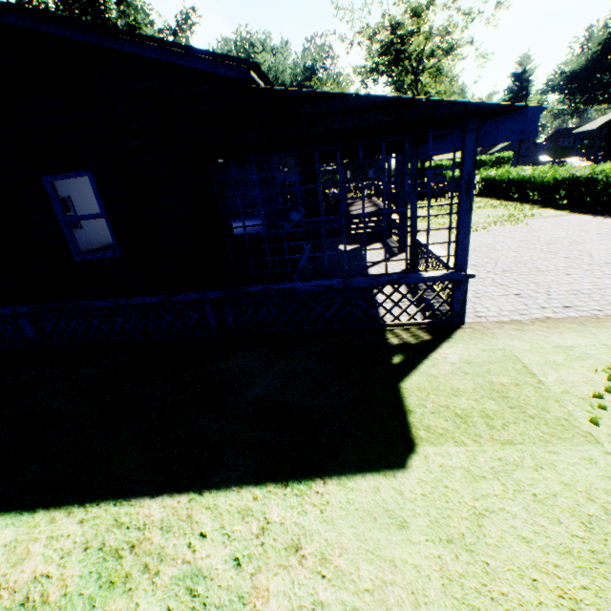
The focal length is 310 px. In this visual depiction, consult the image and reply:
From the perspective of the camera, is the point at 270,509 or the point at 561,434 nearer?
the point at 270,509

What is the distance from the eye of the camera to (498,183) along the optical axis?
23.2 metres

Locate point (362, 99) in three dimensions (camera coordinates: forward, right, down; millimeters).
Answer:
(4258, 792, -2867)

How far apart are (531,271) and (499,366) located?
496 cm

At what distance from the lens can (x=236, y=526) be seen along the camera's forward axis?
9.54 ft

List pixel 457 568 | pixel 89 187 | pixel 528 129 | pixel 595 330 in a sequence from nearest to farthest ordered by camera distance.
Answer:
pixel 457 568 → pixel 528 129 → pixel 595 330 → pixel 89 187

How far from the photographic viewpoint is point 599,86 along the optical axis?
6500cm

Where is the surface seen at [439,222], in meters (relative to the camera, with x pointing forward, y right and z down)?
(16.22, 7.12, -4.38)

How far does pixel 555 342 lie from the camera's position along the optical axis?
505 centimetres

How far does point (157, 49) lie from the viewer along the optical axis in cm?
427

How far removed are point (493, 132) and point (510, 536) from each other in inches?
221

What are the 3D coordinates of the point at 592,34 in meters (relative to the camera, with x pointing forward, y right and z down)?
(71.50, 67.14, -63.34)

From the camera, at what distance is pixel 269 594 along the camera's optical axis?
2.40m

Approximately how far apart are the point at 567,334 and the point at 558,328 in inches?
8.5

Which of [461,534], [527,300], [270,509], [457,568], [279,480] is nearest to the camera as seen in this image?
[457,568]

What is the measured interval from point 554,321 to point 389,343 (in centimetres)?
308

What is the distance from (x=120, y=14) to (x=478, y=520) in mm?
57266

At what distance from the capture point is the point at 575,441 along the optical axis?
131 inches

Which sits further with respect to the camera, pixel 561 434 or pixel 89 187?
pixel 89 187

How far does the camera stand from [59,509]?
3.29 m

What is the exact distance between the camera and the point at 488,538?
2.57 meters

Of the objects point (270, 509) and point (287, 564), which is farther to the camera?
point (270, 509)

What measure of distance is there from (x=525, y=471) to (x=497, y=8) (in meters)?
45.9
